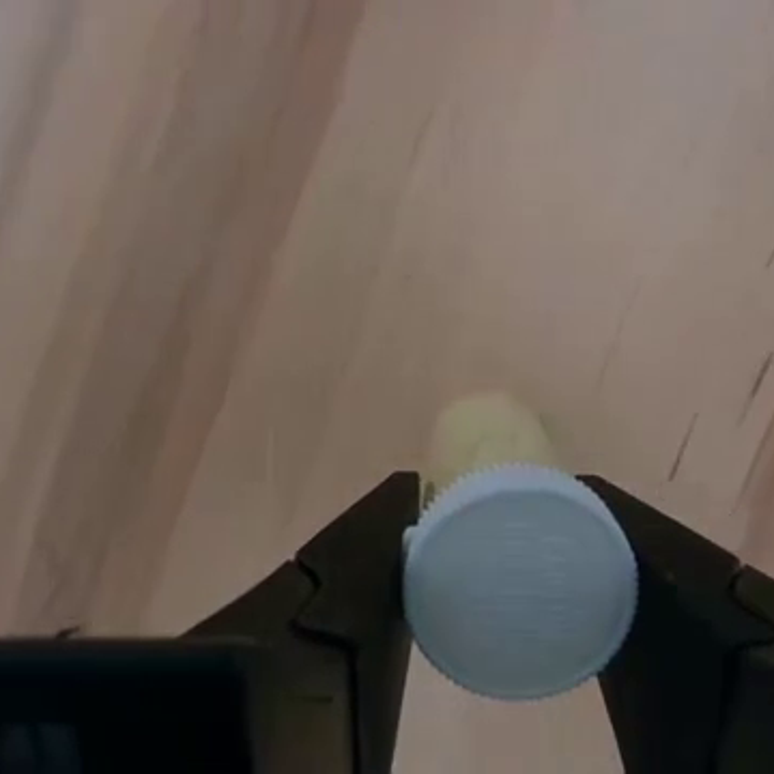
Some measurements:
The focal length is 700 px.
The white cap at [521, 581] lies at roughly 78 millimeters from the camera.
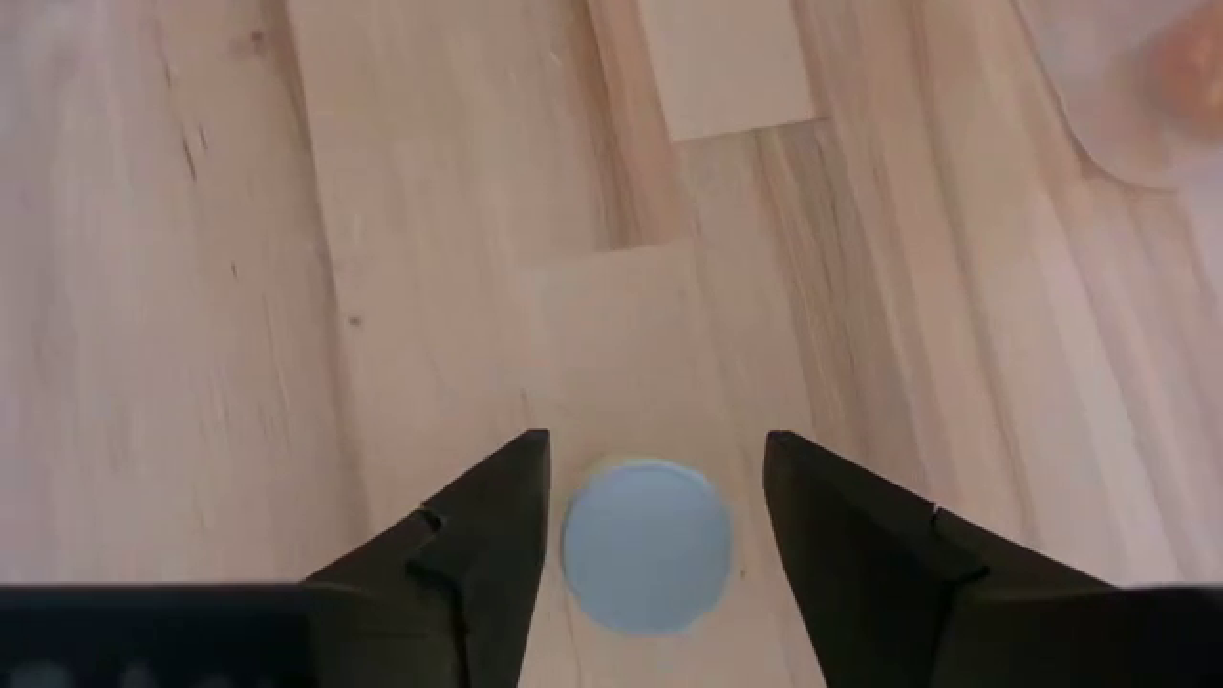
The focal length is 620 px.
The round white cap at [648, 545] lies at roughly 93 millimeters from the camera.
